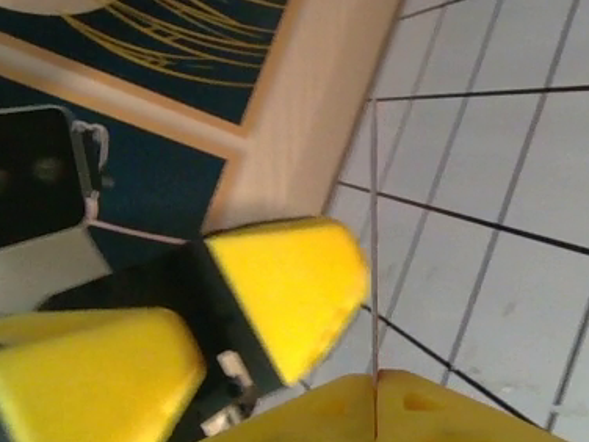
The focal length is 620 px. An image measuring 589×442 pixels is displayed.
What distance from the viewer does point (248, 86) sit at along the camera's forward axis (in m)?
0.743

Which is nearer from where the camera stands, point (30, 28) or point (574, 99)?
point (574, 99)

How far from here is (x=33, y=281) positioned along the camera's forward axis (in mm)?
200

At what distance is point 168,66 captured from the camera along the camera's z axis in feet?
2.345

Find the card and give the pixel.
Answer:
(375, 235)

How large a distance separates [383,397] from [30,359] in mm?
73

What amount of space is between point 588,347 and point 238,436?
0.290 m

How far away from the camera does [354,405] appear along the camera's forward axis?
79 mm

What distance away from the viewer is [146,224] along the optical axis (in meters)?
0.736

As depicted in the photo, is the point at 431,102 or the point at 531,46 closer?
the point at 531,46

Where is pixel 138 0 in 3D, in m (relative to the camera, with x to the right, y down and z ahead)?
(-0.173, -0.246, 0.696)

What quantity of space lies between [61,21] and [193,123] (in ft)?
0.574

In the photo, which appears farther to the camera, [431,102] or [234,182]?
[234,182]

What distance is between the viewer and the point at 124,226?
0.730 m

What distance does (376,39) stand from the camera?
77.6cm

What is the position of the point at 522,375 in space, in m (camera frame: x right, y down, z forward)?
(0.132, 0.089, 0.351)

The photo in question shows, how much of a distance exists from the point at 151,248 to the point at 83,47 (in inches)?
9.27

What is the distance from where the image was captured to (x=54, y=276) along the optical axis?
0.669 feet
